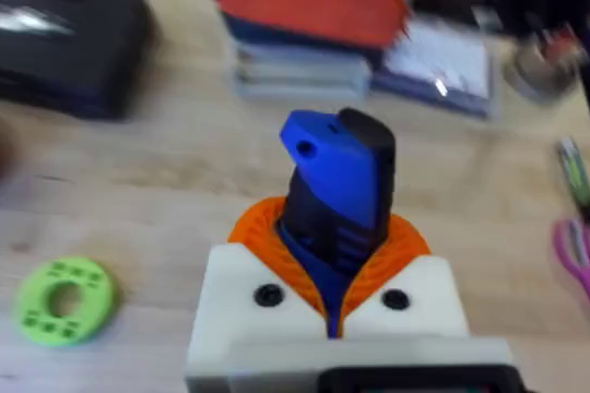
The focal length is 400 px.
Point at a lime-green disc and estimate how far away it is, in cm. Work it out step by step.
Pixel: (49, 329)
Endpoints: (33, 272), (94, 332)
Size in pixels = sqrt((94 - 33)**2 + (332 - 272)**2) = 86 px
Physical size ~ 9.1 cm
Distance from the camera = focal length * physical size / size in pixels = 400 * 9.1 / 86 = 42.3 cm
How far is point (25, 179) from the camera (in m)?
0.468
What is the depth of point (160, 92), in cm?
54.0
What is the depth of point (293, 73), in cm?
52.6
